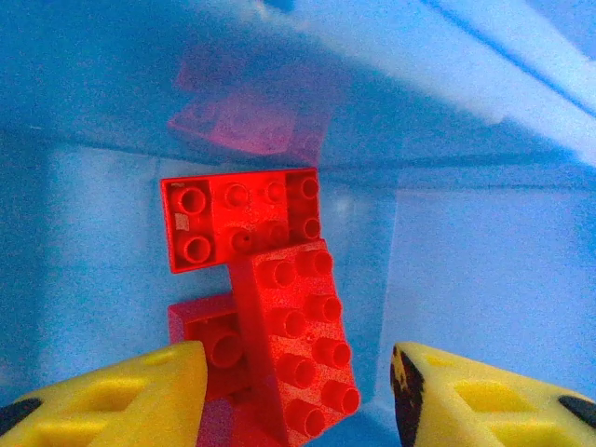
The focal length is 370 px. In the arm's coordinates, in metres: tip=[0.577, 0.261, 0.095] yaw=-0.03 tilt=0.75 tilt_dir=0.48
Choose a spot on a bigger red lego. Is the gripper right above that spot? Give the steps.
Bigger red lego: pixel (289, 303)
Where the gripper would land: (215, 313)
Offset right in the image ≈ 0.015 m
Offset up in the image ≈ 0.006 m
Image right, in the arm's axes = (cos(yaw), sin(yaw)) = (cos(-0.03), sin(-0.03)) = (1.000, -0.030)
Image up, in the arm's axes = (-sin(yaw), cos(yaw)) = (0.030, 1.000)
Move = offset right * image right + offset up * image up = 0.015 * (1.000, -0.030) + 0.006 * (0.030, 1.000) = (0.015, 0.006) m
Target = tip + move = (0.577, 0.261) + (0.015, 0.006) = (0.592, 0.267) m
Length of the move = sqrt(0.015^2 + 0.006^2) = 0.016 m
Lined up (within 0.02 m)? 0.016 < 0.02, so yes
